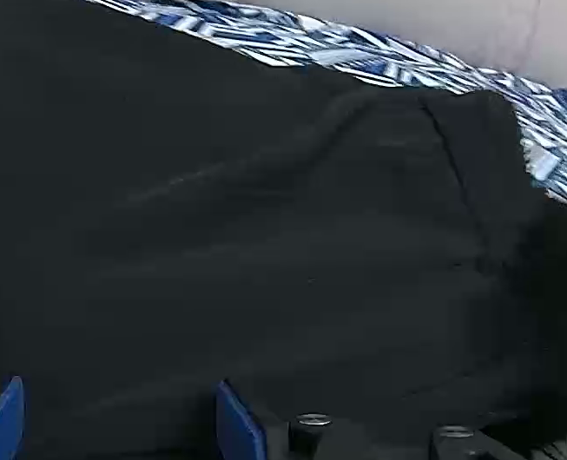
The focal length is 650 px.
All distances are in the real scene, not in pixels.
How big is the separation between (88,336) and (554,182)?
14.71 inches

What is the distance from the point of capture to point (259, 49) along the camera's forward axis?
0.44m

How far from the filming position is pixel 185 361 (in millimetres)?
170

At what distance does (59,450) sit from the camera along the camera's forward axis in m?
0.14

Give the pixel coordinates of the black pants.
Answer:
(181, 226)

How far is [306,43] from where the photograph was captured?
1.666ft

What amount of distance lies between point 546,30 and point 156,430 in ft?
2.55

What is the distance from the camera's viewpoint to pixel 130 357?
0.17m

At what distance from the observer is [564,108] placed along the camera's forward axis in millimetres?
692

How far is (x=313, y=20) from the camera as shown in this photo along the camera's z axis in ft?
2.04

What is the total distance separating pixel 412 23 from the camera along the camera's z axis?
0.69m

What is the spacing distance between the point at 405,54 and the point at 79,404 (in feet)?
1.89

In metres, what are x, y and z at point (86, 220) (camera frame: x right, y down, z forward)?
(-0.061, -0.003, 0.196)

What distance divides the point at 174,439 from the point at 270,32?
1.390 ft

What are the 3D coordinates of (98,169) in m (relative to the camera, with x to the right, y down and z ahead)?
(-0.063, -0.021, 0.214)
